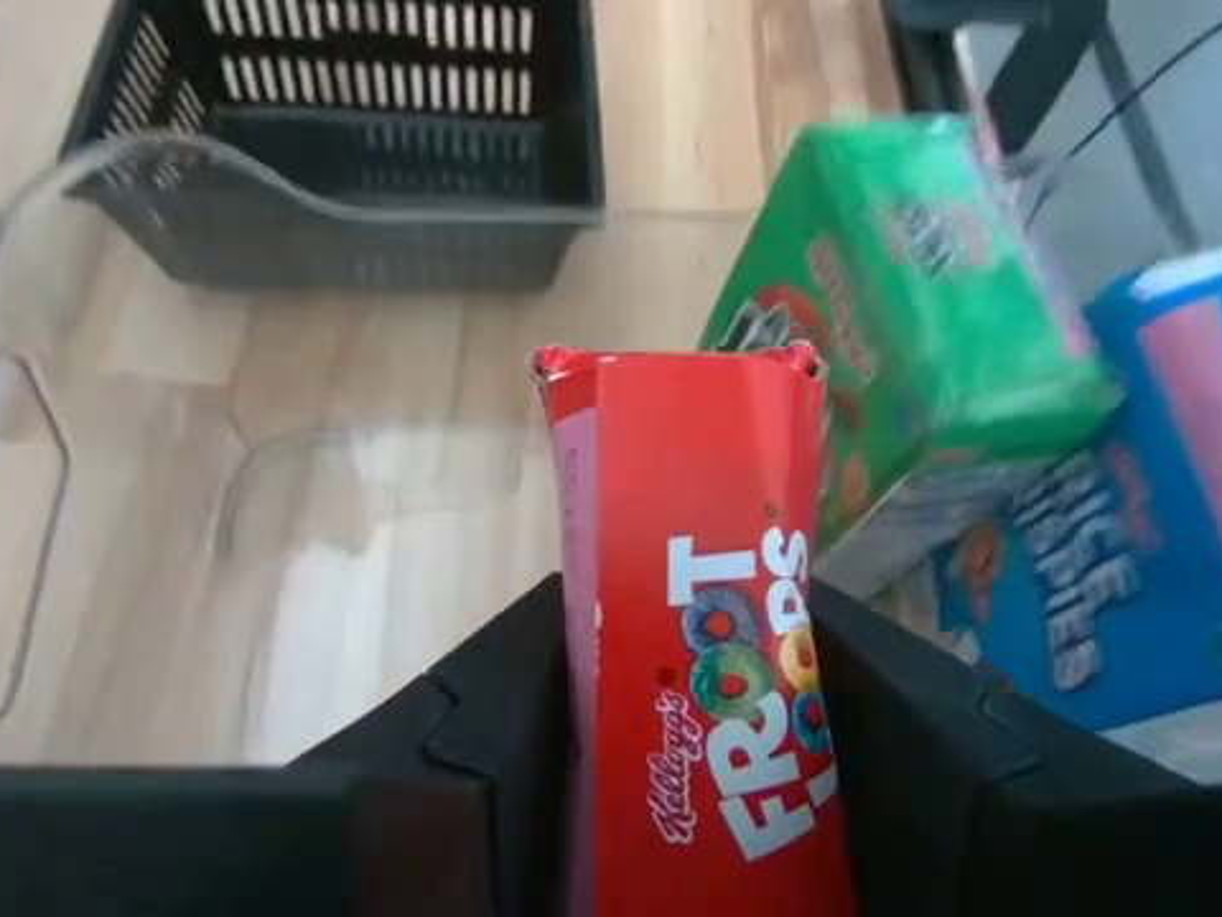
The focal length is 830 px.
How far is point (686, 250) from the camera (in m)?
0.314
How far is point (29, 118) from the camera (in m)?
0.307
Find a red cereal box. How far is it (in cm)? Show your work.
Position in the image: (686, 429)
Edges: (569, 638), (808, 624)
Size in pixels = √((808 − 569)² + (638 − 624)²) = 239 px
True size ≈ 2.3 cm
Distance from the camera = focal length × true size / size in pixels = 830 × 2.3 / 239 = 8.0 cm
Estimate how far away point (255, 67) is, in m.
0.305
